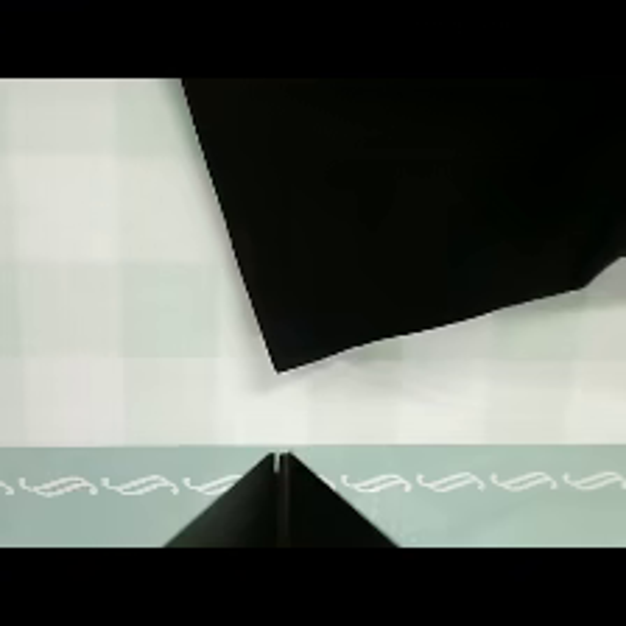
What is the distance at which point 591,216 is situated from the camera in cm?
29.0

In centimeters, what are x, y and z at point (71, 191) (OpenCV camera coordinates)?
(-8.3, -6.5, 26.5)

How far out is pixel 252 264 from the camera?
0.280m

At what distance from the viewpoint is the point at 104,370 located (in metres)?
0.288

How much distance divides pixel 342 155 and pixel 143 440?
0.513 feet

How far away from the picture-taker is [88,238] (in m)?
0.271

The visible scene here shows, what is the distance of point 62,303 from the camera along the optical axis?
0.910ft

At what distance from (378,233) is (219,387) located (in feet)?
0.328

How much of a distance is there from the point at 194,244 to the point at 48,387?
0.092 metres

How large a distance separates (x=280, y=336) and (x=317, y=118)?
94 millimetres

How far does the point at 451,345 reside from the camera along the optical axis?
0.302 m

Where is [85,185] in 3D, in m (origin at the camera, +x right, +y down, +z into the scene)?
(-0.077, -0.067, 0.265)

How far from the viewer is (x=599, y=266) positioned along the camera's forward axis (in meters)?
0.296

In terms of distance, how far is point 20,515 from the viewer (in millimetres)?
301

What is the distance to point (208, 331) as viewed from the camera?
28.8 centimetres

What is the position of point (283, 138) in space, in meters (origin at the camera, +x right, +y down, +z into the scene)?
(0.005, -0.088, 0.268)

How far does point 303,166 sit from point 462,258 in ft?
0.273

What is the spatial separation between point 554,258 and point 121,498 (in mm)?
230
